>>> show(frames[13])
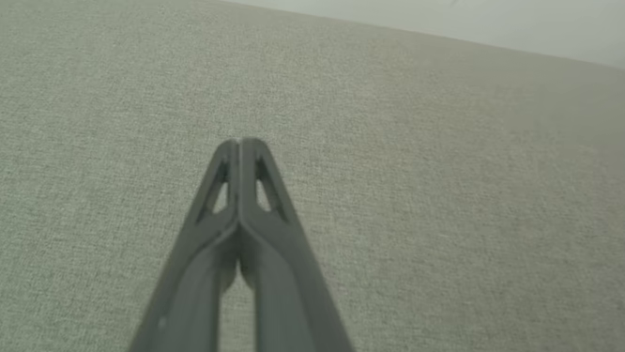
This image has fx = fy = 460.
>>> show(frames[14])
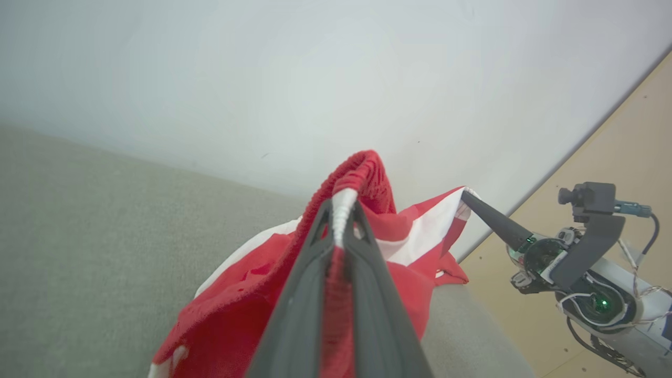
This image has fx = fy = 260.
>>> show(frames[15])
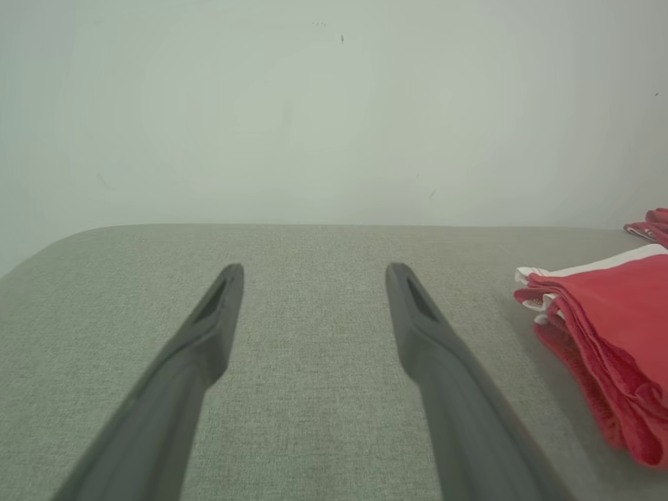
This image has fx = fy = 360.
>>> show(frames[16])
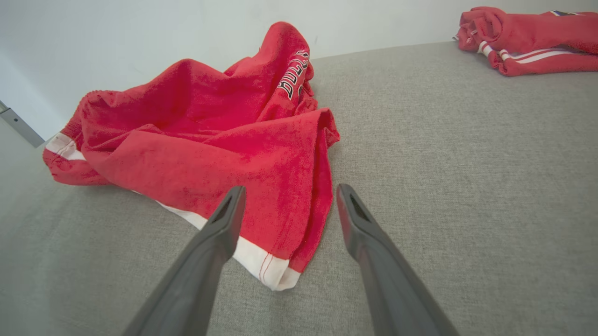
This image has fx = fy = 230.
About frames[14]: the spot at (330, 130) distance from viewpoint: 62.1 cm
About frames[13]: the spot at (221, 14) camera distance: 41.8 cm
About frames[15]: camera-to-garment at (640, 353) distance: 21.9 cm
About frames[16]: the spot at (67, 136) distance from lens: 23.6 cm
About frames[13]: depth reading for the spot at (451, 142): 31.9 cm
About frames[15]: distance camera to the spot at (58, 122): 56.3 cm
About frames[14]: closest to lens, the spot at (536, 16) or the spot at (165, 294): the spot at (165, 294)
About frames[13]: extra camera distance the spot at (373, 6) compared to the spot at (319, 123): 35.0 cm
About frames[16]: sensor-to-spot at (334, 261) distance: 14.7 cm
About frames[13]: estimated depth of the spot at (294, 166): 26.6 cm
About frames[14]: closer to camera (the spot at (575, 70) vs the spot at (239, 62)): the spot at (239, 62)
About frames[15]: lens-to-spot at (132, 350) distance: 26.1 cm
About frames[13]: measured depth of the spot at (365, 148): 29.3 cm
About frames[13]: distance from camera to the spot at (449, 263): 24.6 cm
